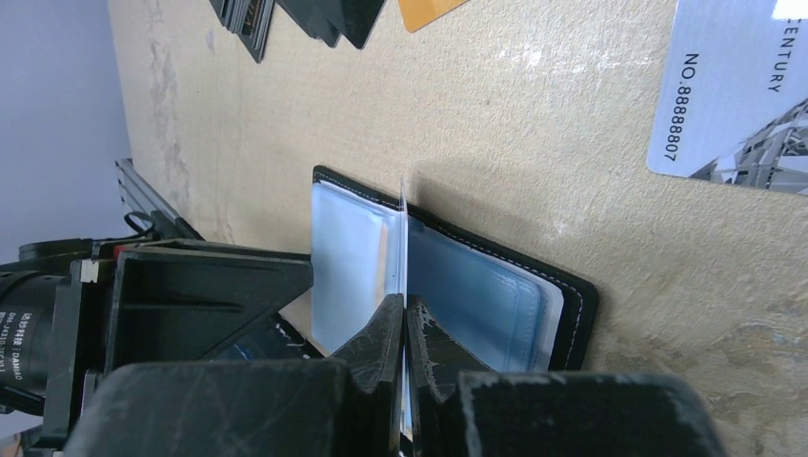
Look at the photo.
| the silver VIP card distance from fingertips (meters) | 0.106 |
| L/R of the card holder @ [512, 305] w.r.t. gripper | right |
